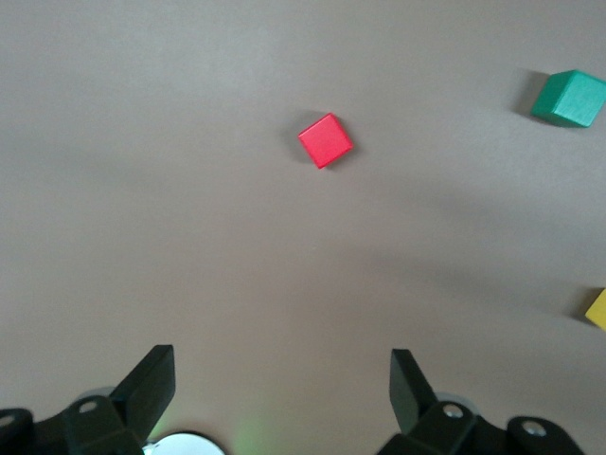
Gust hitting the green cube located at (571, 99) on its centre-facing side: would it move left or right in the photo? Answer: Right.
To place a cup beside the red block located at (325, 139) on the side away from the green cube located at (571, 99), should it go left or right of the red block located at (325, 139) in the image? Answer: Left.
